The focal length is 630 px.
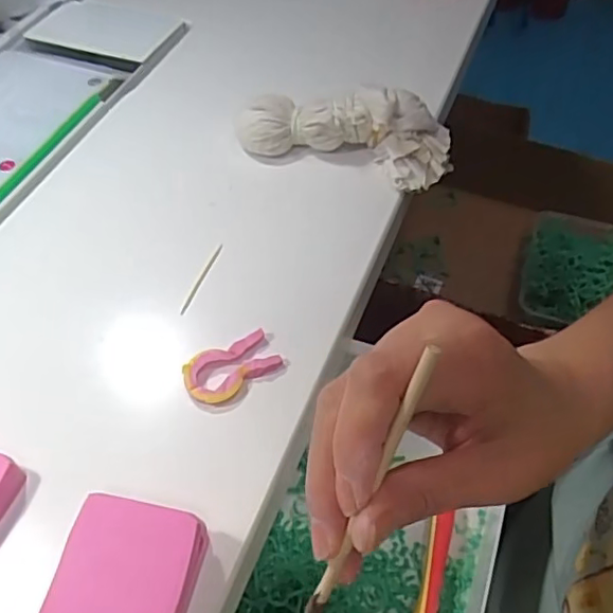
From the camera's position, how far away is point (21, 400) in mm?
633

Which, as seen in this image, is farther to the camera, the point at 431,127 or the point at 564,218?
the point at 564,218

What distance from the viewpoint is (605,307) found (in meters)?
0.320

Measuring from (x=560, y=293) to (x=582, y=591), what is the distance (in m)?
0.438

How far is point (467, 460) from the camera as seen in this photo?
0.687ft

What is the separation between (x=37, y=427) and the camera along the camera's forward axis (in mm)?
648

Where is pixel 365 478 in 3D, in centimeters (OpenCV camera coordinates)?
(1.8, 5.1, 18.7)

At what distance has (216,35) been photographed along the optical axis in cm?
107.5

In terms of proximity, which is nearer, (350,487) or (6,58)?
(350,487)

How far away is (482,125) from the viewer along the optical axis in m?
1.383

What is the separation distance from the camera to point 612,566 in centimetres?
27.2

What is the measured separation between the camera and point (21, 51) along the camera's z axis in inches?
23.21

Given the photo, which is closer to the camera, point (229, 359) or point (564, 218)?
point (229, 359)

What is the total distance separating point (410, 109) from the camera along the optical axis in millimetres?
443

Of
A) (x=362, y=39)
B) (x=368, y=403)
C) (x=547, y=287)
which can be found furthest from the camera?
(x=362, y=39)

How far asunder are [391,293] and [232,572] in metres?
0.380

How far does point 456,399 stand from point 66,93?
1.539 feet

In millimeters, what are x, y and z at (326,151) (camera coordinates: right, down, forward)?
(16, -117, 482)

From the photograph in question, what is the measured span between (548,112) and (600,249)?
3.389 feet

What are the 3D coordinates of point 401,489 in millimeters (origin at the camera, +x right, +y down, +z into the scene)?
(30, 58, 197)

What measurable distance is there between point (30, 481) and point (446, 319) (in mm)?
239

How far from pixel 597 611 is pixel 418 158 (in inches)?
12.09

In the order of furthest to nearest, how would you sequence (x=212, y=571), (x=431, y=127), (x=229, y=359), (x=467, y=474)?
(x=431, y=127) > (x=229, y=359) > (x=212, y=571) > (x=467, y=474)
